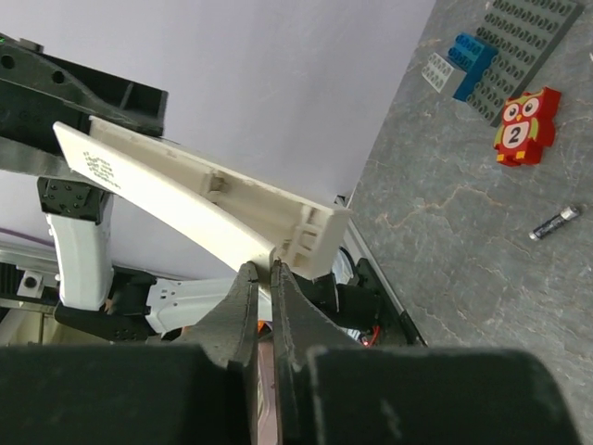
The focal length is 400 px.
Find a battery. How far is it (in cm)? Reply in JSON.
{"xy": [568, 213], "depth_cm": 33.1}
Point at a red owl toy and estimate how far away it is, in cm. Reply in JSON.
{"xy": [527, 130], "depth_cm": 37.9}
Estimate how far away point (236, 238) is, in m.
0.150
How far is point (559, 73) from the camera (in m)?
0.380
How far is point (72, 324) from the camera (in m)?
0.530
